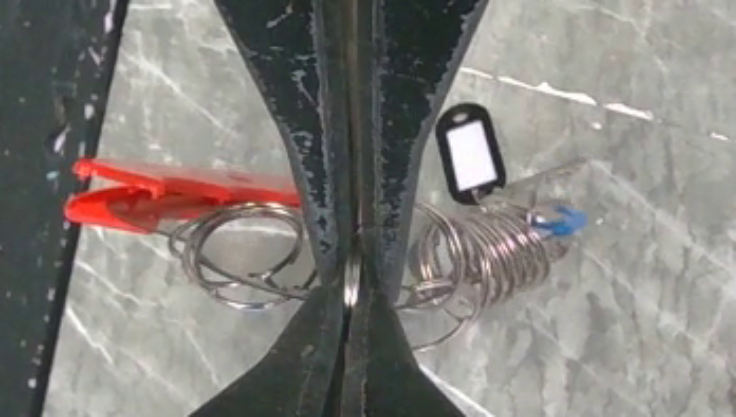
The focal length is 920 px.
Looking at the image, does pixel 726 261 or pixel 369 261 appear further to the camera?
pixel 726 261

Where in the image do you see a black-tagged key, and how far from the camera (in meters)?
[466, 151], 0.356 meters

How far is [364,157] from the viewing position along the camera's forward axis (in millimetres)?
130

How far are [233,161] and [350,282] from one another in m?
0.237

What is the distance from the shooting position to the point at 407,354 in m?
0.113

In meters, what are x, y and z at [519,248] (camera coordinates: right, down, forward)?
(0.059, 0.016, 0.357)

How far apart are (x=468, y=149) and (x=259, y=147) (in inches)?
3.33

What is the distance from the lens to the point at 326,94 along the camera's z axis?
120mm

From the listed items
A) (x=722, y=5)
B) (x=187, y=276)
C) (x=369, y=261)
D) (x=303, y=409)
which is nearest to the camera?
(x=303, y=409)

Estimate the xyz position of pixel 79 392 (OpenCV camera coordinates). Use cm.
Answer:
(-12.5, 8.0, 40.0)

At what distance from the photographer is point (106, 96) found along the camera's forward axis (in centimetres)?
38.1

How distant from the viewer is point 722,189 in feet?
1.132

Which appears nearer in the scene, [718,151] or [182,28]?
[718,151]

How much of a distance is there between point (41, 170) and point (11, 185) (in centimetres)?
1.5

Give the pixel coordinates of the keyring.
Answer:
(244, 261)

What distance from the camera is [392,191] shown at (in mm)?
133

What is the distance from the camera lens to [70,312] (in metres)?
0.396

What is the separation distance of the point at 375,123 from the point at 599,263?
0.825 ft

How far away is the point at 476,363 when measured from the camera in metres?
0.369
